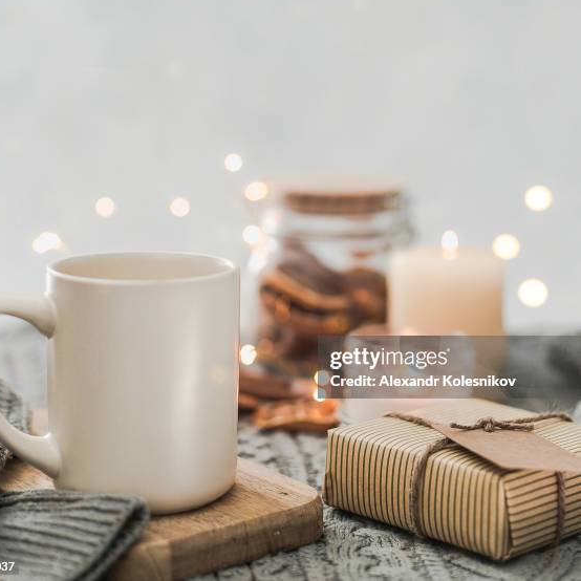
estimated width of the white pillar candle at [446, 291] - 74 mm
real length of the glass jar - 138 mm
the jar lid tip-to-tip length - 87 mm
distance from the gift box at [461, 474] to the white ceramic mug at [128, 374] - 154 mm
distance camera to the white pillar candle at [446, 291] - 932 mm
